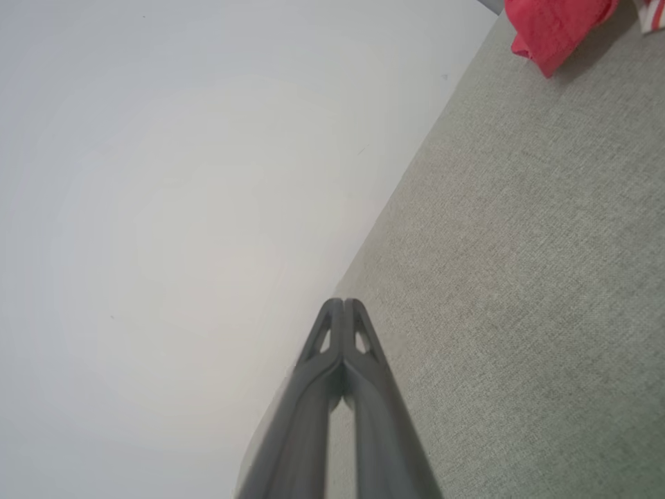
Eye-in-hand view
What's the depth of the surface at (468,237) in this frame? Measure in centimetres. 22.1 cm
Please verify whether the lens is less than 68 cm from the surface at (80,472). No
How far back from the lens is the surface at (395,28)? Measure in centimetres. 47.3 cm
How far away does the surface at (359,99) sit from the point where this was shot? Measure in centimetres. 51.4 cm
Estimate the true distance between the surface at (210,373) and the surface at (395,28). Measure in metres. 0.700 m
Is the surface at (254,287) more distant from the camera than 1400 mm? No
